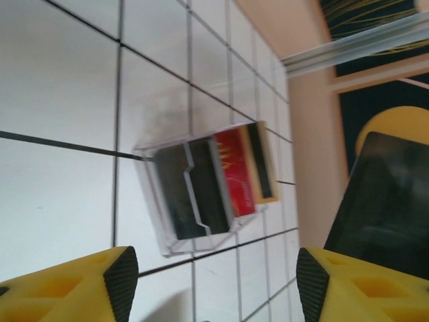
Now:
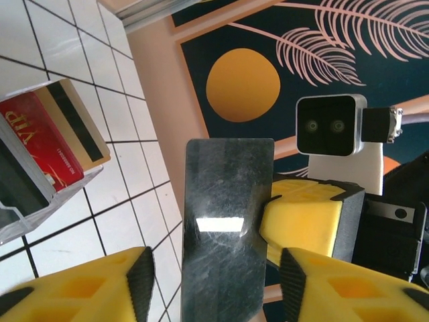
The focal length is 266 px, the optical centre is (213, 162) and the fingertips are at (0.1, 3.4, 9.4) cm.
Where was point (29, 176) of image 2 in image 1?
[222, 201]
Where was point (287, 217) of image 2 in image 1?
out of view
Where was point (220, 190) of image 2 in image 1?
out of view
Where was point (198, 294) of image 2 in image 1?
out of view
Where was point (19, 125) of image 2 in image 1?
[222, 154]
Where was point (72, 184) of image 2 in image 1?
[245, 215]
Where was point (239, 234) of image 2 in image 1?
out of view
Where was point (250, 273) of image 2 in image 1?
out of view
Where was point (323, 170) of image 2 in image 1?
out of view
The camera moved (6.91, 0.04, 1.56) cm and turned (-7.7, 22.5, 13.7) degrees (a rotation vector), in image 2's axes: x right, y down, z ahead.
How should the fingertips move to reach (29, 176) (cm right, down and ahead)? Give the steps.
In image 1: (222, 201)
Lens distortion: small
Corrected for the turn = (222, 201) rotated by (7.7, -22.5, -13.7) degrees = (120, 176)
Shift in x = 120 - 29 = 91 px
Pixels from centre = 120 - 213 = -93 px
Depth = (focal length · move right - pixels from centre · move ahead) / shift = (266 · 6.91 - (-93) · 1.56) / 91 = (1838.06 - (-145.08)) / 91 = 1983.14 / 91 = 21.8 cm
Right of the camera = (x - centre x) · depth / focal length = (29 - 213) · 21.8 / 266 = -15.1 cm
Down from the camera = (y - centre y) · depth / focal length = (176 - 162) · 21.8 / 266 = 1.1 cm
Offset = (right, down, depth) - fingertips = (-15.1, 1.1, 21.8) - (0.1, 3.4, 9.4) = (-15.2, -2.3, 12.4) cm
Between the fingers? no
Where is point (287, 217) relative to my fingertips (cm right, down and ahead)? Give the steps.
In image 1: out of view, so can't triangulate
Estimated depth ≈ 12.1 cm
Right of the camera = (x - centre x) · depth / focal length = (287 - 213) · 12.1 / 266 = 3.4 cm
Down from the camera = (y - centre y) · depth / focal length = (217 - 162) · 12.1 / 266 = 2.5 cm
Offset = (right, down, depth) - fingertips = (3.4, 2.5, 12.1) - (0.1, 3.4, 9.4) = (3.3, -0.9, 2.7) cm
Between the fingers? no
